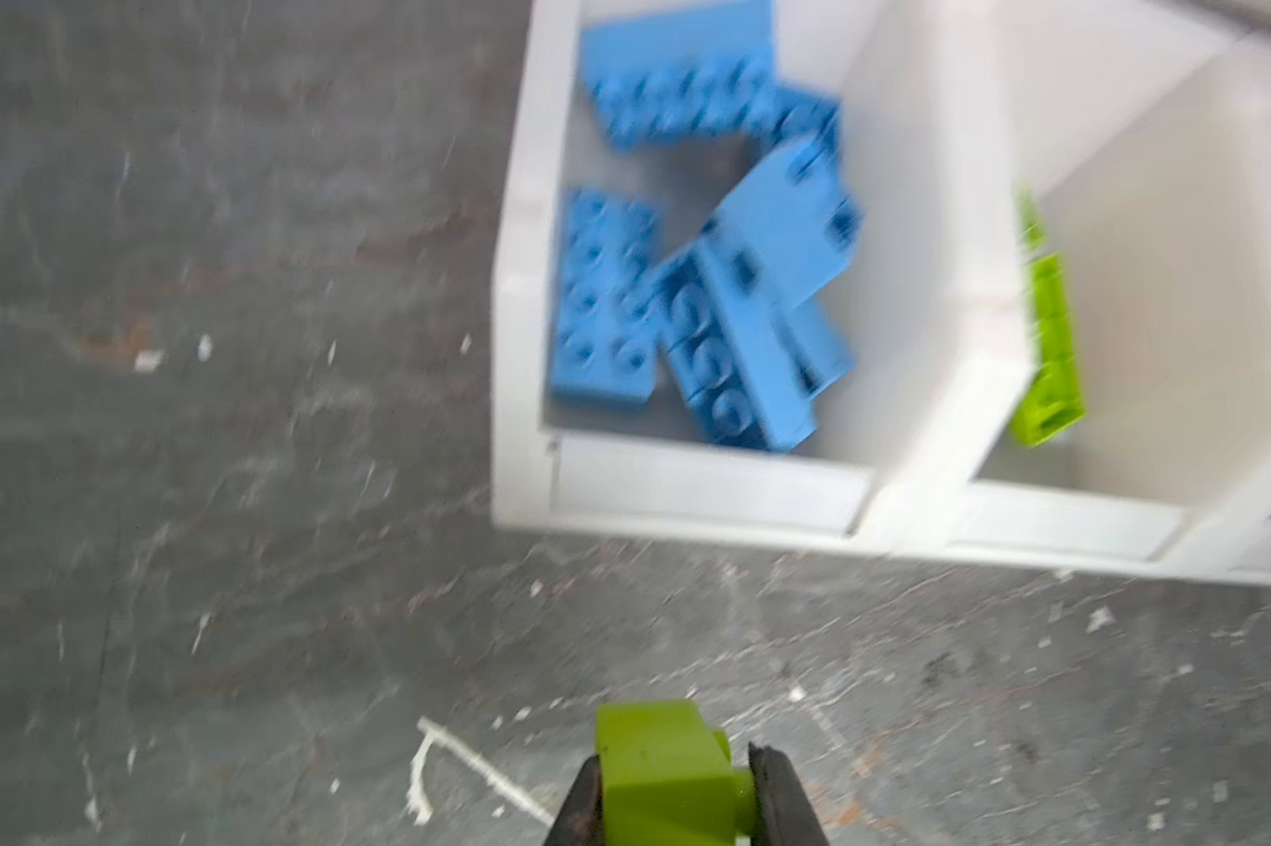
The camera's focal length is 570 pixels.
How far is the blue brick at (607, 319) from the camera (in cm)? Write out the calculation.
True size: about 6.5 cm
Edges: (599, 403), (620, 198)
Apparent size = sqrt((620 - 599)^2 + (403 - 198)^2) = 206 px
Depth = focal length * true size / apparent size = 570 * 6.5 / 206 = 18.0 cm
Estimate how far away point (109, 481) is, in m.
0.155
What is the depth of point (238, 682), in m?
0.153
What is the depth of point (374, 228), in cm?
18.8
